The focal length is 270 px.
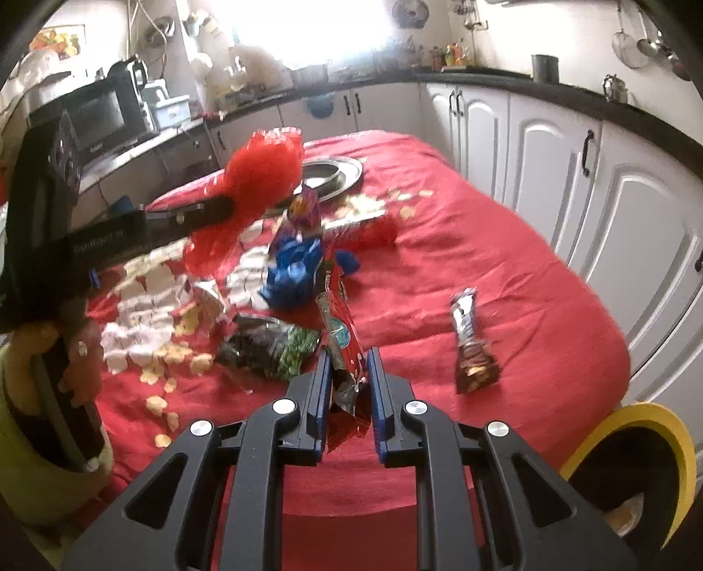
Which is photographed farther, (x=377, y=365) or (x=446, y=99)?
(x=446, y=99)

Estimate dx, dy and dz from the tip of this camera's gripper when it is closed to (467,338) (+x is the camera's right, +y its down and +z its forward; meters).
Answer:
(0.075, -0.005, 0.031)

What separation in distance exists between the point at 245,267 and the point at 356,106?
1463 mm

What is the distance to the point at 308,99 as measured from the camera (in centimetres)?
121.3

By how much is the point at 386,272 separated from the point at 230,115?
1586mm

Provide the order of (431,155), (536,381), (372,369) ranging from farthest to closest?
(431,155) → (536,381) → (372,369)

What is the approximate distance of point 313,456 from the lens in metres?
0.067

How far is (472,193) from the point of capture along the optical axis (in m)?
0.302

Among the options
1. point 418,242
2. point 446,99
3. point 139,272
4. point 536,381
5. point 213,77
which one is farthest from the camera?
point 213,77

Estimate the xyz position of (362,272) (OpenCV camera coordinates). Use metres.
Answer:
(0.012, -0.015, 0.243)

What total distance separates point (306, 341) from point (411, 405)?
12.3cm

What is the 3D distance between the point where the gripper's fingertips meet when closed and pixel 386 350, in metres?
0.059

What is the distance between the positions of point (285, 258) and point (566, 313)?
25.0cm

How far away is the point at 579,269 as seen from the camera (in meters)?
0.579

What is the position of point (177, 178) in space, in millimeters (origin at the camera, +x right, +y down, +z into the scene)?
(-999, -639, 1241)

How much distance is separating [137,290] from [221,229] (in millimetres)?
243

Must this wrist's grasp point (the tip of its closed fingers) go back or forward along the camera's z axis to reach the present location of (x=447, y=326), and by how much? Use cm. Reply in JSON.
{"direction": "forward", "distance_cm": 5.5}

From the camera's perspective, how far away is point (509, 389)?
0.459ft

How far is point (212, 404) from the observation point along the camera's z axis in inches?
6.53

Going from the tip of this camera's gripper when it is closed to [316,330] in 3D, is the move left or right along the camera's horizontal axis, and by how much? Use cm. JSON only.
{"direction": "left", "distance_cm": 2.6}

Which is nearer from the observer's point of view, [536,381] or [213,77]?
[536,381]

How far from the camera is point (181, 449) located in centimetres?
5.5

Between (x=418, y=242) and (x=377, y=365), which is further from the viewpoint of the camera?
(x=418, y=242)

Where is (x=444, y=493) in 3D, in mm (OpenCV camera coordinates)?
(22, 47, 46)

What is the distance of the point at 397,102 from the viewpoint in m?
1.305

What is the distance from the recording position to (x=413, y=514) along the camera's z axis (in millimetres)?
103

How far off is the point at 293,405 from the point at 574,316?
0.217 m
